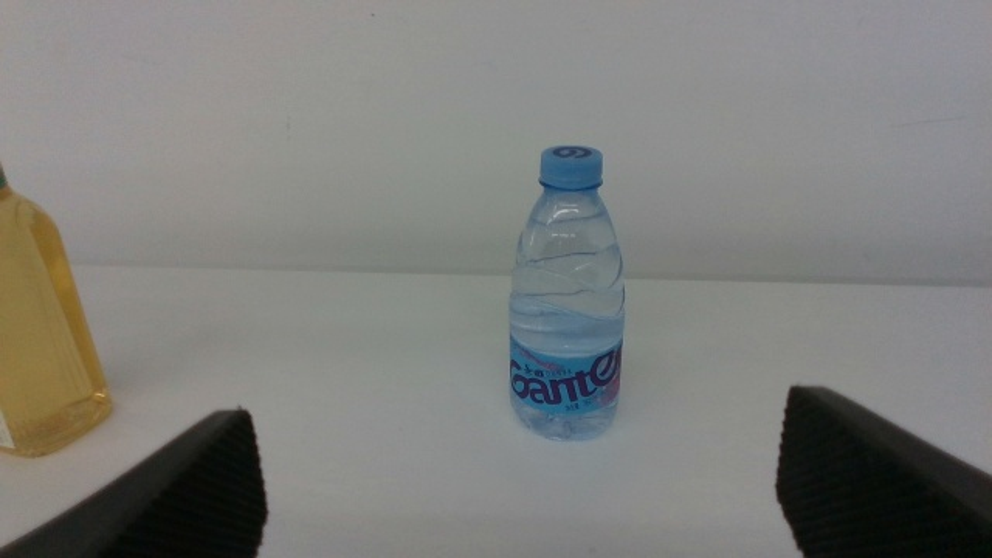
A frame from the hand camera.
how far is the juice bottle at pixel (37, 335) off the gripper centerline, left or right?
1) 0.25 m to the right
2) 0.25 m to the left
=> 2)
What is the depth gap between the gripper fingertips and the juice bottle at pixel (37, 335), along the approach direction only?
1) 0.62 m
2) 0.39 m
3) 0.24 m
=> 3)
